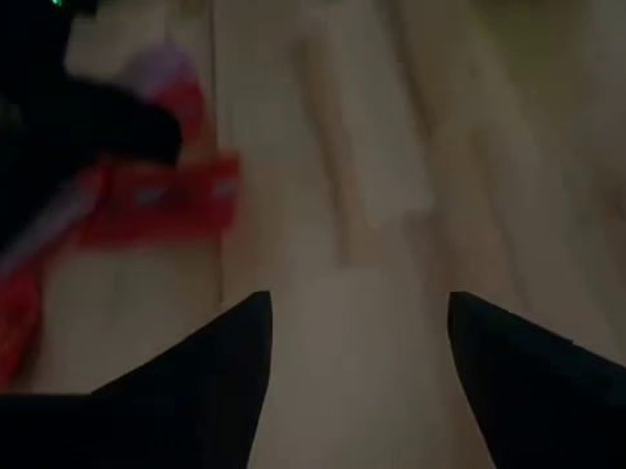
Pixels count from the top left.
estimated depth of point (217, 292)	25.8 cm
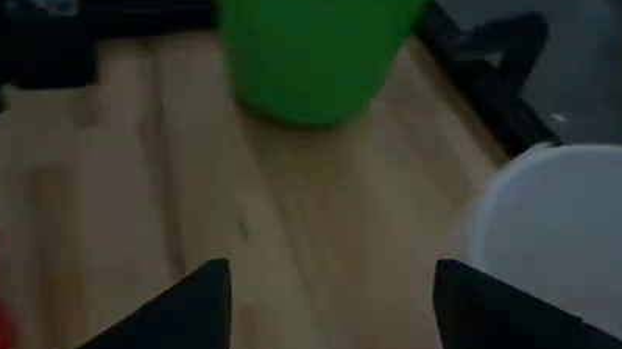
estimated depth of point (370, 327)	26.6 cm
